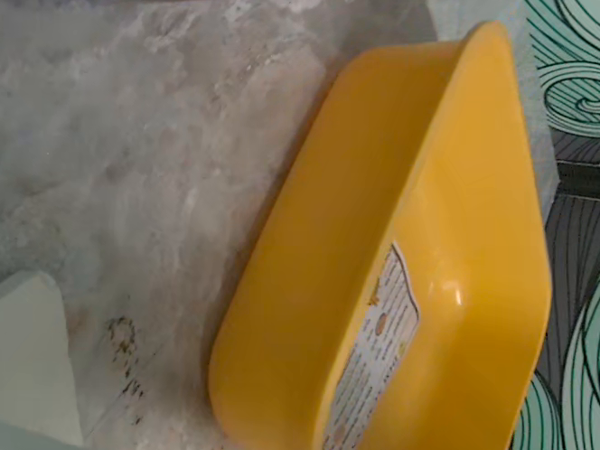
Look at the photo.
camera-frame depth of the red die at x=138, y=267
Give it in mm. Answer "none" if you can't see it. none
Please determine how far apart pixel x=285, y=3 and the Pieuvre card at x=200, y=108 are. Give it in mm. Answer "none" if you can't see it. none
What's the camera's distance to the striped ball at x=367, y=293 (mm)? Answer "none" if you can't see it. none
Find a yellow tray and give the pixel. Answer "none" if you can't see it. x=349, y=192
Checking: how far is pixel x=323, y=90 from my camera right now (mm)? 366mm.
